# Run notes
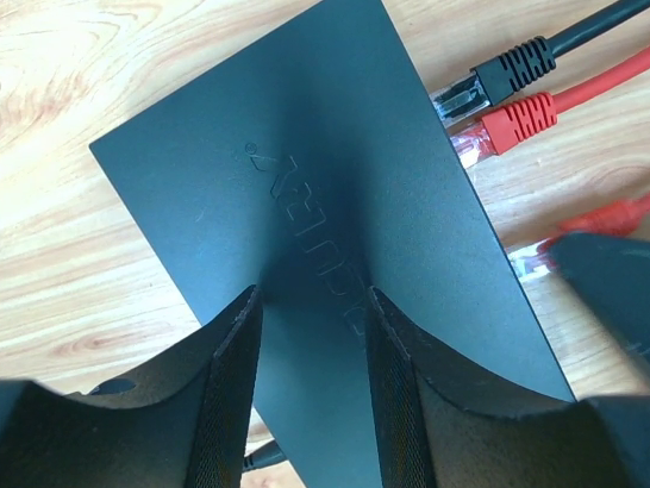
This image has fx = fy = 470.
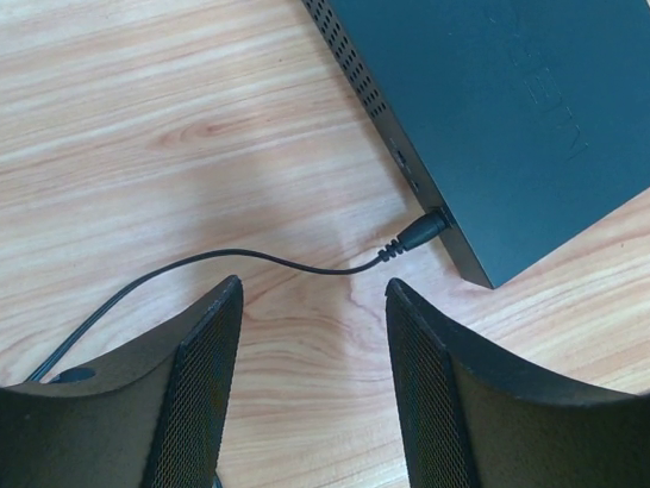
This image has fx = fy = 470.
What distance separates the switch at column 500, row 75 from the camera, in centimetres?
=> 15.4 cm
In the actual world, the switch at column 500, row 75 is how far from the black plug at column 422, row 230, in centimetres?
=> 5.8 cm
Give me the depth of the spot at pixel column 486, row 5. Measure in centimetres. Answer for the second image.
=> 15.2 cm
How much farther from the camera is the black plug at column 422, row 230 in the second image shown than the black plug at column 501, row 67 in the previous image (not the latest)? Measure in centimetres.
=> 2.6 cm
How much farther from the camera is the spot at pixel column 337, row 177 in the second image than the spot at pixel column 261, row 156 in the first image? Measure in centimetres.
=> 3.3 cm
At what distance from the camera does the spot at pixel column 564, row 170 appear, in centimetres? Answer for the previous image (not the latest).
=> 16.2 cm
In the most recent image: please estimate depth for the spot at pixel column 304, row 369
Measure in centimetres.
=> 17.8 cm
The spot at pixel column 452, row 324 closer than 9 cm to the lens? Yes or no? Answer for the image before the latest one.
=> no
